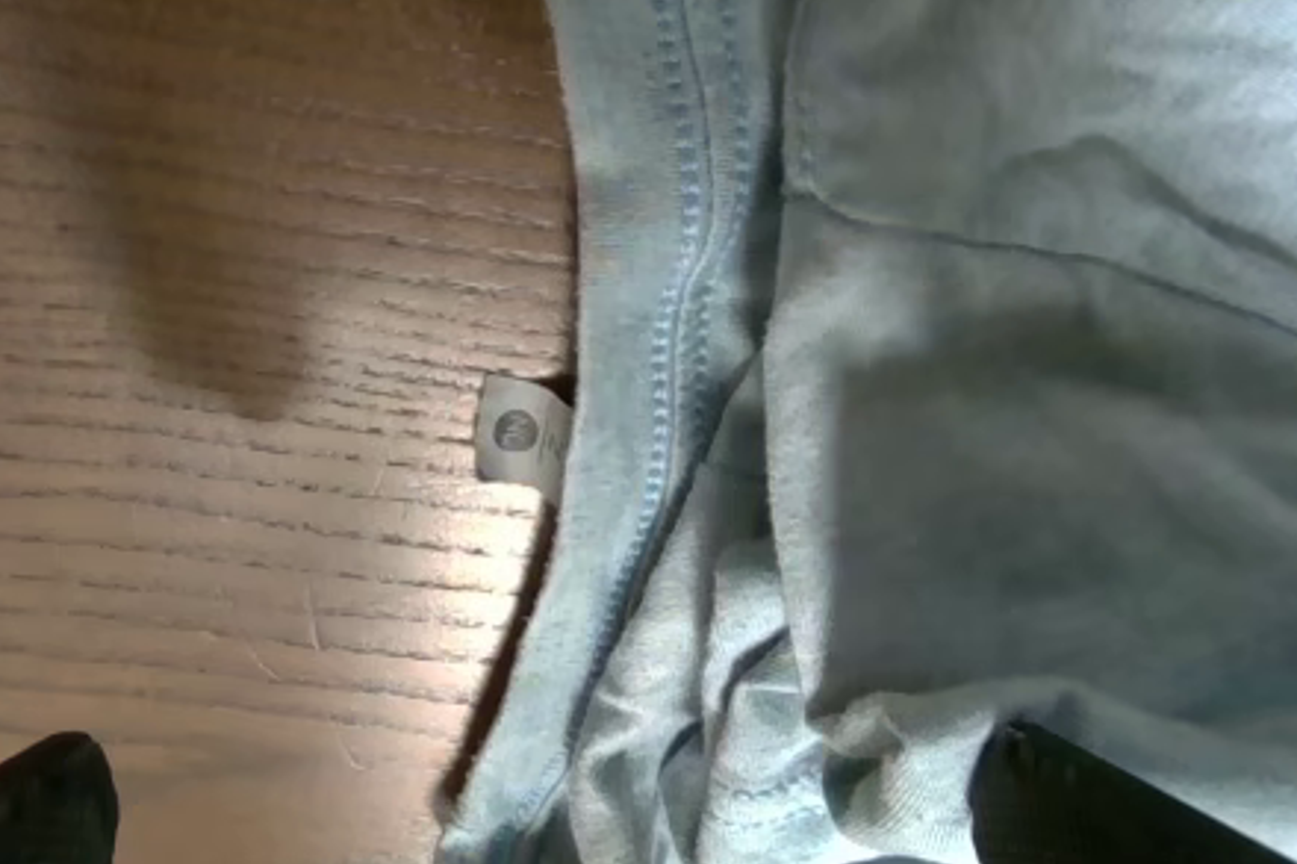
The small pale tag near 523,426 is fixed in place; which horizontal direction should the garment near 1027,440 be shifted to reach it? left
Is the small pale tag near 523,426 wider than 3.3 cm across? no
